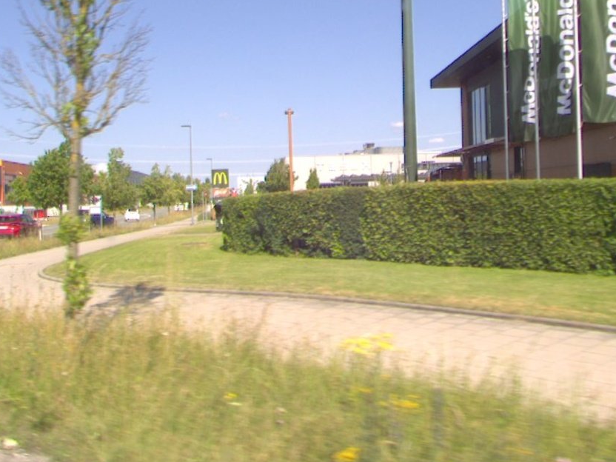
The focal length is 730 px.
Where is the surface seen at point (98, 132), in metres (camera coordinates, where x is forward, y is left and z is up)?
(6.63, 1.90, 0.87)

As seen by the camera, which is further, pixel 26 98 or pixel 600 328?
pixel 600 328

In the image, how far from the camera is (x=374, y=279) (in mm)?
11908

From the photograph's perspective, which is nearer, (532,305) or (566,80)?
(532,305)

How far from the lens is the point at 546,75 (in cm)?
2271

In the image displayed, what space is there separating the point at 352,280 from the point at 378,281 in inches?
17.0

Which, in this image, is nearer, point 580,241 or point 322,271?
point 580,241

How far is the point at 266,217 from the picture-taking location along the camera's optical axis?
1843cm

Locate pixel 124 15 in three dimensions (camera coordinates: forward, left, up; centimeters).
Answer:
(690, 175, 197)

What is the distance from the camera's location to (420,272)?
43.3ft

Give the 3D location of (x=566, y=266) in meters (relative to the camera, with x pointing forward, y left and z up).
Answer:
(12.53, -4.50, -0.59)

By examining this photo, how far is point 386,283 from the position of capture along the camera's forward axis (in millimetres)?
11435

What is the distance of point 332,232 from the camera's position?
16.7 meters

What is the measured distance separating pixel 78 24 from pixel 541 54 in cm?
1908

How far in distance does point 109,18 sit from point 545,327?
17.9ft

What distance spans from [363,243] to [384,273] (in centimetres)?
304

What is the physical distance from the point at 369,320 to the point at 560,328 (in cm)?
214

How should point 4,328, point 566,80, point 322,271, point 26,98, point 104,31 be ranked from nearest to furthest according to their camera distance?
point 26,98 → point 104,31 → point 4,328 → point 322,271 → point 566,80

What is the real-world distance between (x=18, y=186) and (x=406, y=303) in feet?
256

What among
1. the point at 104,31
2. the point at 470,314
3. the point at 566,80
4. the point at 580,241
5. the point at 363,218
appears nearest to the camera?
the point at 104,31

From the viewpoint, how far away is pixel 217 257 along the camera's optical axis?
1828 cm

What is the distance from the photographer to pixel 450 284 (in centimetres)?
1120

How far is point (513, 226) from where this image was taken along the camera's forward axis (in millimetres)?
13178
